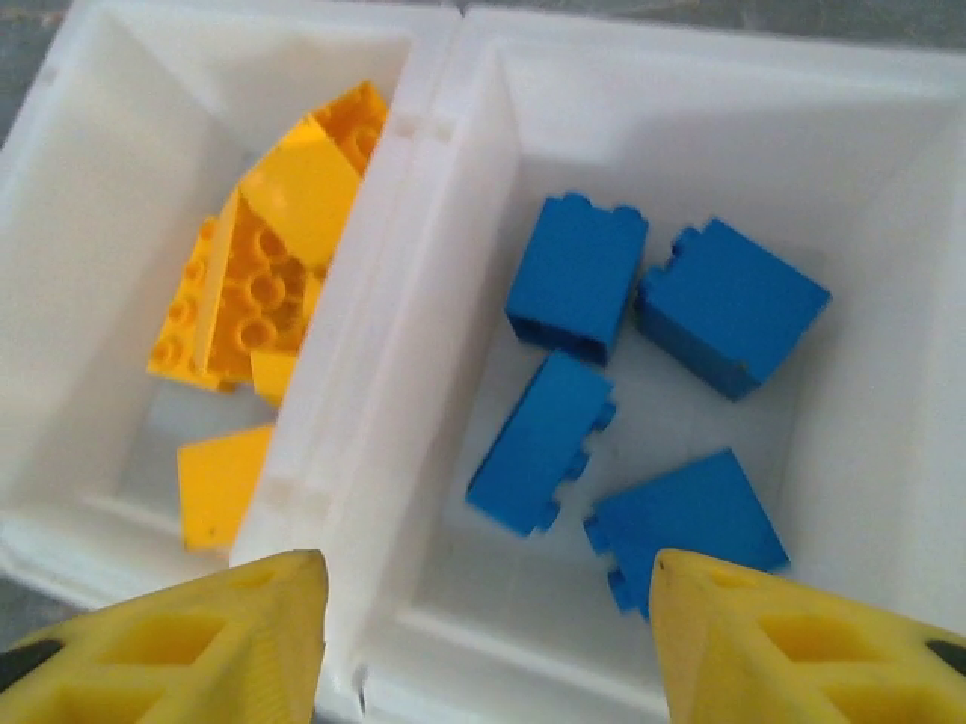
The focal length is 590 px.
Q: The blue brick at column 535, row 453 — how wide is it in reality in cm? Number only.
A: 2.5
Q: How far are the blue lego at column 578, row 267 and the blue brick at column 535, row 453 from each other in cm? Number only.
A: 5.4
Q: What is the longest measurement of the blue brick at column 535, row 453 in cm? Number only.
A: 4.8
